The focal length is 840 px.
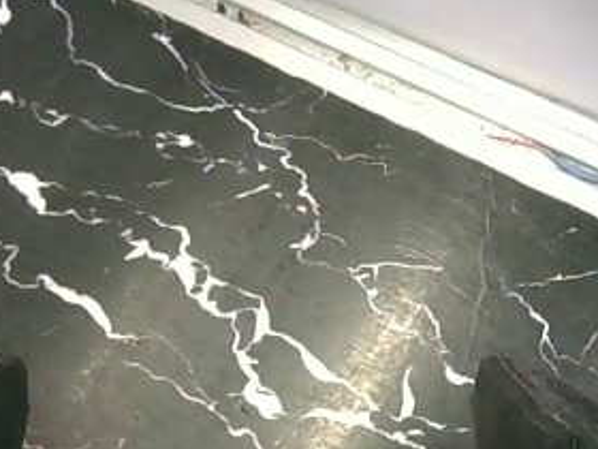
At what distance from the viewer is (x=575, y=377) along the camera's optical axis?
35.0 centimetres

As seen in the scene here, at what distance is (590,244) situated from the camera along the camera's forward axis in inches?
14.22

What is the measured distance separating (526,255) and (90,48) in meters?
0.241

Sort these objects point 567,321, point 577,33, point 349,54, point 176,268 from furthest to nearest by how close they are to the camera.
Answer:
point 349,54 > point 176,268 > point 567,321 > point 577,33

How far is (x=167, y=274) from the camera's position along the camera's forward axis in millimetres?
399

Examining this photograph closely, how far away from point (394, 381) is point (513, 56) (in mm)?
156

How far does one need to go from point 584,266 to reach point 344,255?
0.104 metres

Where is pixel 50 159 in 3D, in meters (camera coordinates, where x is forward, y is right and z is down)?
(0.427, -0.126, -0.033)

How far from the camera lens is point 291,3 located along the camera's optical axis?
0.439 meters

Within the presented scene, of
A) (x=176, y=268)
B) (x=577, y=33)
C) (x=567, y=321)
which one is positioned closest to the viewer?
(x=577, y=33)

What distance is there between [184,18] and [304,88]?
0.271 ft

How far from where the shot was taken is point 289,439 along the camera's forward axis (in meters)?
0.369

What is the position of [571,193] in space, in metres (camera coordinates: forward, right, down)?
(0.375, 0.121, -0.013)

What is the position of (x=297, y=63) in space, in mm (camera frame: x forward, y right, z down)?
(418, -1, -79)

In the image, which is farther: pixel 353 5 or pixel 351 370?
pixel 353 5

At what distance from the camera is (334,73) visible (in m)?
0.415

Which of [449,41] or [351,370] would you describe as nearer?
[351,370]

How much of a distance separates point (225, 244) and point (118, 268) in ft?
0.178

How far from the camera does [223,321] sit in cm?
38.8

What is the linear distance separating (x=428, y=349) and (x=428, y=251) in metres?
0.044

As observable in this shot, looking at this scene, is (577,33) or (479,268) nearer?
(577,33)

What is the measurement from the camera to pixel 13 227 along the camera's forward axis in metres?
0.423

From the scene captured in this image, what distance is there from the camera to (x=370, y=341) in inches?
14.63
